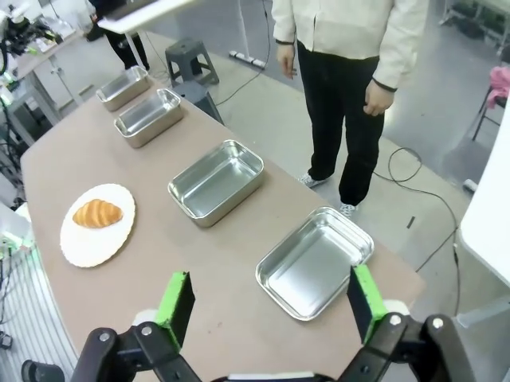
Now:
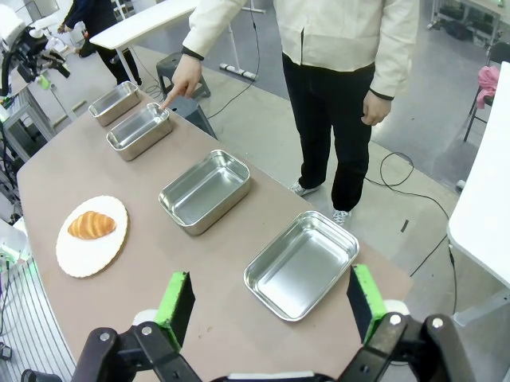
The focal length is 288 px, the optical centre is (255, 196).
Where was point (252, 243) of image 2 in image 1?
[264, 237]
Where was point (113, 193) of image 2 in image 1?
[120, 181]
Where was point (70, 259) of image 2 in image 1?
[75, 248]
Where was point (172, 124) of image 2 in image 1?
[183, 111]
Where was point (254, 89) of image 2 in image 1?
[263, 77]
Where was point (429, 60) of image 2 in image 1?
[440, 56]
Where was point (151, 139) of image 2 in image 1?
[161, 126]
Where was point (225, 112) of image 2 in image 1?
[234, 100]
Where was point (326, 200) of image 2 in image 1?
[334, 193]
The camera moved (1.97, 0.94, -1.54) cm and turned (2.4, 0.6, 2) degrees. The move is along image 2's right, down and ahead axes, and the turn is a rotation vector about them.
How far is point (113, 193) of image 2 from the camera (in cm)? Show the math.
Match in image 1: (120, 181)
Lens distortion: too large to triangulate
Depth by eye ≈ 69.4 cm
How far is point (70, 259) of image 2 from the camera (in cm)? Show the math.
Match in image 1: (75, 248)
Lens distortion: too large to triangulate
Depth by eye ≈ 58.3 cm
